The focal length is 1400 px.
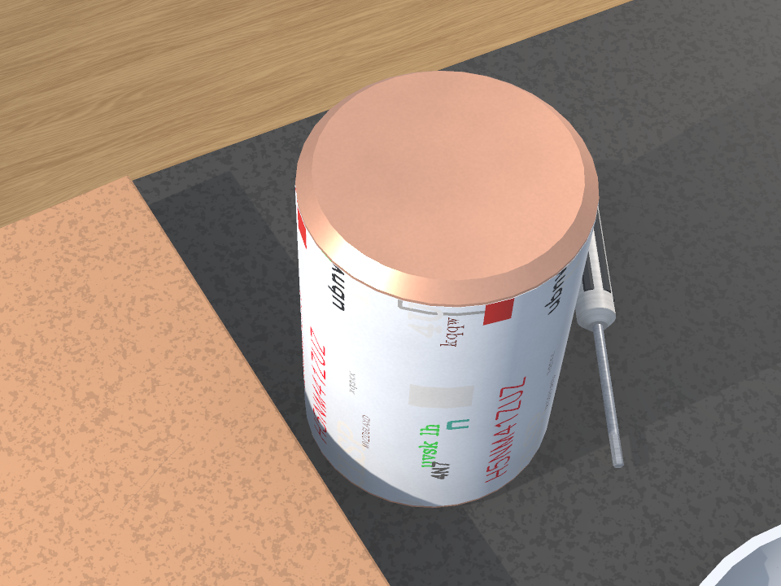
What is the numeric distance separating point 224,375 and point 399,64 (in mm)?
1404

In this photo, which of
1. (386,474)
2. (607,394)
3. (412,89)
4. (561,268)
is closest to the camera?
(561,268)

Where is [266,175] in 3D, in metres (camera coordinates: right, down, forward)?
(-0.042, -0.040, 0.479)

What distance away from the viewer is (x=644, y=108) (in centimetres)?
50.1

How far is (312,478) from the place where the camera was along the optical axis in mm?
378

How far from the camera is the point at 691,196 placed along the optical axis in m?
0.478

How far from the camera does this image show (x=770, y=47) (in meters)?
0.521

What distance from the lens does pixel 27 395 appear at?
391mm

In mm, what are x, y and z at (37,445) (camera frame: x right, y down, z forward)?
(-96, 42, 382)

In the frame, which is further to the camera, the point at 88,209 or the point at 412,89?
the point at 88,209

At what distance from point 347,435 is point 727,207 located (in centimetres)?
17.0

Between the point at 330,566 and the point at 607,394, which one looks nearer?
the point at 330,566

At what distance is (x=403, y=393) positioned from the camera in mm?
354

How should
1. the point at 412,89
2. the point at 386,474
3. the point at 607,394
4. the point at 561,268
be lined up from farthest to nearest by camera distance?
the point at 607,394 → the point at 386,474 → the point at 412,89 → the point at 561,268

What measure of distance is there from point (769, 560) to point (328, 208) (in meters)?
0.154

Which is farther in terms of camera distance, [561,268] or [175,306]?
[175,306]

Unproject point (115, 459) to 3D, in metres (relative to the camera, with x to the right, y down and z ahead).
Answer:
(-0.075, 0.045, 0.380)

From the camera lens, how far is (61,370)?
15.57 inches

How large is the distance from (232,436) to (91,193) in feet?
0.323

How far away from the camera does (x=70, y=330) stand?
40.3cm

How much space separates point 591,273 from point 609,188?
49 mm

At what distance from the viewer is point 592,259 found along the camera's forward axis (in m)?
0.446

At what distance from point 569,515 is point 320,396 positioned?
83mm
